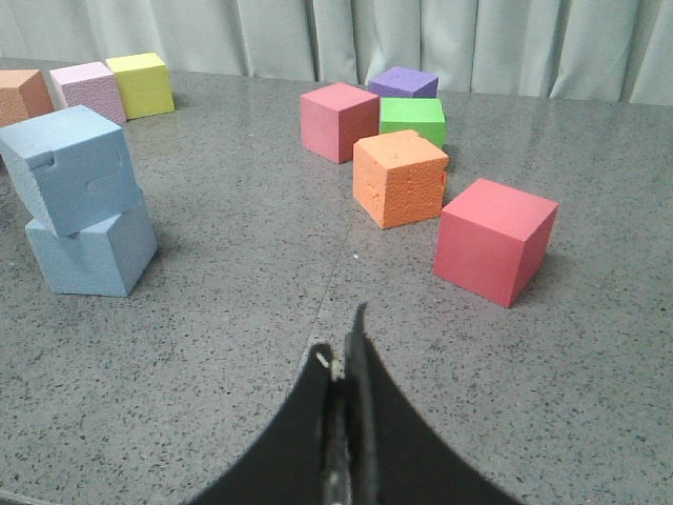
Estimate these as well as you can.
Q: Out of the point at x=510, y=390 and the point at x=401, y=40, which is closer in?
A: The point at x=510, y=390.
Q: How far is the point at x=586, y=99 from where the picture was taken? Roughly is fine.
A: 28 inches.
Q: Between the point at x=83, y=125 and the point at x=393, y=164, which is nearer the lens?
A: The point at x=83, y=125.
Q: The point at x=510, y=390 to the point at x=484, y=231, how far? Roughly is fine.
A: 4 inches.
Q: How far from the point at x=586, y=99 is the point at x=393, y=164? Roughly is fine.
A: 17 inches.
Q: The point at x=133, y=135 and the point at x=83, y=125: distance? Roughly is fine.
A: 11 inches.
